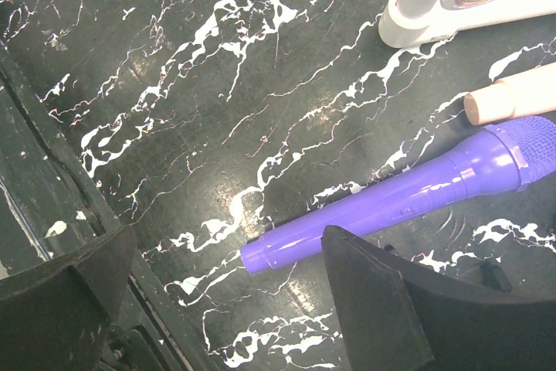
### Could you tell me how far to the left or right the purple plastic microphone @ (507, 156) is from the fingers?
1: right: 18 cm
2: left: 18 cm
1

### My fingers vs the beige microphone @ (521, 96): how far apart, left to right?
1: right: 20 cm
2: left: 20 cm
1

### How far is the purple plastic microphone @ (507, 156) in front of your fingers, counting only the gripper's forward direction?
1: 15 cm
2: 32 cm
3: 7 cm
3

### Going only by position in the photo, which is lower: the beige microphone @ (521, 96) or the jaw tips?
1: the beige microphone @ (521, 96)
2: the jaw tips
2

